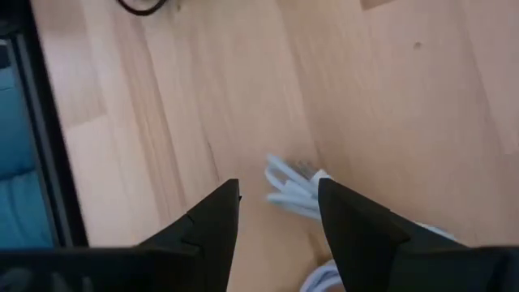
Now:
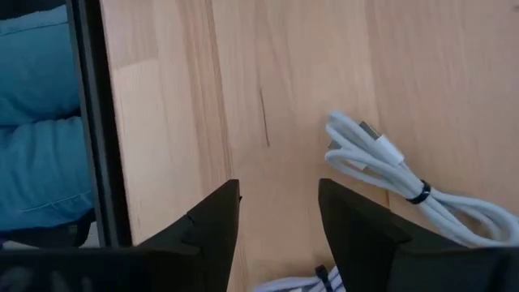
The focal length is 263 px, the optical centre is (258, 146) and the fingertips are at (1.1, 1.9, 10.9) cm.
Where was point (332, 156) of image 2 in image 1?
[274, 197]
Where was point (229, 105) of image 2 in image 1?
[180, 156]
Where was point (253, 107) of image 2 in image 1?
[202, 157]
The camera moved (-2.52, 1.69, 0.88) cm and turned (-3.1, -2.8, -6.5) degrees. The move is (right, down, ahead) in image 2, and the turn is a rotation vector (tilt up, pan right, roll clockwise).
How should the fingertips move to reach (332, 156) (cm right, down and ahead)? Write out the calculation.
Same point in image 1: (274, 197)
Lens distortion: small
Corrected for the turn = (274, 197) rotated by (3.1, 2.8, 6.5) degrees = (282, 185)
Shift in x = 282 − 332 = -50 px
Pixels from centre = 282 − 258 = 24 px
Depth = (focal length × move right − pixels from centre × move ahead) / shift = (263 × (-2.52) − 24 × 0.88) / (-50) = (-662.76 − 21.12) / (-50) = -683.88 / (-50) = 13.7 cm
Right of the camera = (x − centre x) × depth / focal length = (332 − 258) × 13.7 / 263 = 3.9 cm
Down from the camera = (y − centre y) × depth / focal length = (156 − 146) × 13.7 / 263 = 0.5 cm
Offset = (right, down, depth) − fingertips = (3.9, 0.5, 13.7) − (1.1, 1.9, 10.9) = (2.8, -1.4, 2.8) cm
Would closing now pinch that exact spot? no
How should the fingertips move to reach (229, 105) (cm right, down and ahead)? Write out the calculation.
Same point in image 1: (180, 156)
Lens distortion: small
Corrected for the turn = (180, 156) rotated by (3.1, 2.8, 6.5) degrees = (194, 134)
Shift in x = 194 − 229 = -35 px
Pixels from centre = 194 − 258 = -64 px
Depth = (focal length × move right − pixels from centre × move ahead) / shift = (263 × (-2.52) − (-64) × 0.88) / (-35) = (-662.76 − (-56.32)) / (-35) = -606.44 / (-35) = 17.3 cm
Right of the camera = (x − centre x) × depth / focal length = (229 − 258) × 17.3 / 263 = -1.9 cm
Down from the camera = (y − centre y) × depth / focal length = (105 − 146) × 17.3 / 263 = -2.7 cm
Offset = (right, down, depth) − fingertips = (-1.9, -2.7, 17.3) − (1.1, 1.9, 10.9) = (-3.0, -4.6, 6.4) cm
Would closing now pinch that exact spot? no
